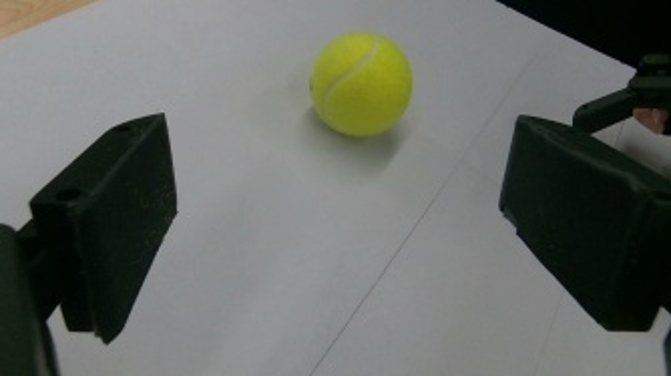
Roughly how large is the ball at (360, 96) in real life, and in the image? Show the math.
Actual span ≈ 6.3 cm
Opposite edges: (360, 33), (360, 135)
Span in the image = 135 - 33 = 102 px
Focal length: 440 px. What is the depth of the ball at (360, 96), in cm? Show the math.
Depth = focal length * actual span / span in the image = 440 * 6.3 / 102 = 27.2 cm
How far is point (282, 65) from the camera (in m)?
0.341
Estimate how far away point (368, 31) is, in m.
0.391
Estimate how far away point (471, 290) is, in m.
0.249
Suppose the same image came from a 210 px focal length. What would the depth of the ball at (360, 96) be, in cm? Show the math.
Depth = focal length * actual span / span in the image = 210 * 6.3 / 102 = 13.0 cm
